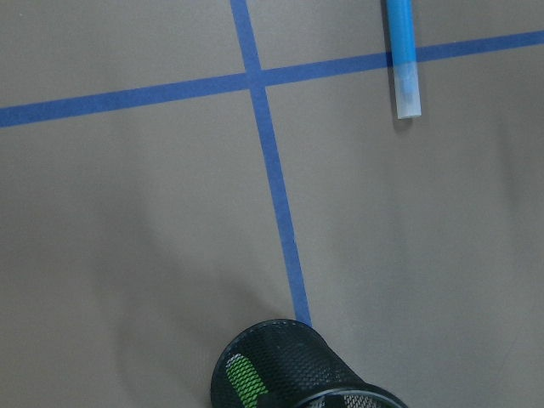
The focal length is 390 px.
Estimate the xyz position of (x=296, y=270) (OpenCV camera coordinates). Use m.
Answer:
(0.016, 0.042, 0.255)

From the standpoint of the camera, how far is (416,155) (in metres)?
0.275

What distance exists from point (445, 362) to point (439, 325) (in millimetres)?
29

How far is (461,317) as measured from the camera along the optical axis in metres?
0.291

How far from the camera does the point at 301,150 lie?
252 millimetres

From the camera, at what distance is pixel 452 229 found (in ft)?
0.938

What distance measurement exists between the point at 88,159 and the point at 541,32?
33.7cm

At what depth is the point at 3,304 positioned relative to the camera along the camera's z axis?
8.30 inches

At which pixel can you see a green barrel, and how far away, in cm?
[244,376], 21.6 cm

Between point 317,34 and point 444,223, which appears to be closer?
point 317,34

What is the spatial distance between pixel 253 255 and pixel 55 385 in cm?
13.2

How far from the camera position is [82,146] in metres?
0.218

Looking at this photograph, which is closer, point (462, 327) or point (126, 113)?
point (126, 113)

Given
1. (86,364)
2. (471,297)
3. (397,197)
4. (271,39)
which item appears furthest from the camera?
(471,297)

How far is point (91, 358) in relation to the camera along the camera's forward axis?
22.4 cm

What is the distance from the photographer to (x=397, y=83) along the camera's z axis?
10.40 inches

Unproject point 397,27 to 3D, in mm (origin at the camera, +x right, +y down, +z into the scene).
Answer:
(82, -116, 257)

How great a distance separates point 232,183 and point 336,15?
5.04 inches
